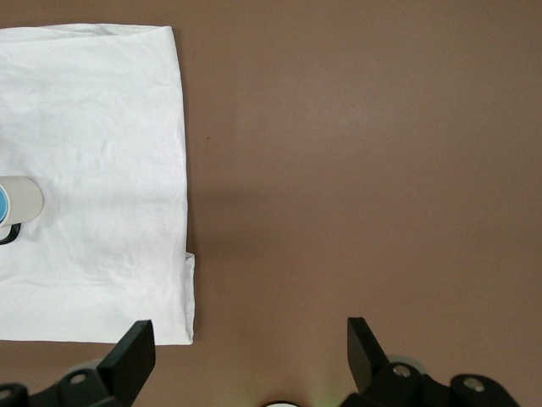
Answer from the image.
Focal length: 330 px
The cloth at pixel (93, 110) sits 594 millimetres from the camera.
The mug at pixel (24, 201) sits 563 millimetres from the camera.
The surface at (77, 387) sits 99 millimetres from the camera.
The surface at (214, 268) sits 647 millimetres from the camera.
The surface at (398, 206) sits 614 millimetres from the camera.
